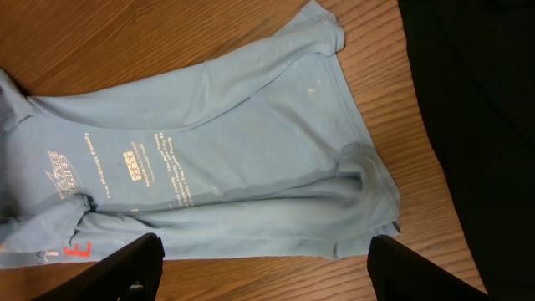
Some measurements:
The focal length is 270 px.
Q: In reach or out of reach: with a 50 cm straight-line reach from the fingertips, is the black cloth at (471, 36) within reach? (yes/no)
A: yes
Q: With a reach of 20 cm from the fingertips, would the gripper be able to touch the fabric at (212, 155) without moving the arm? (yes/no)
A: no
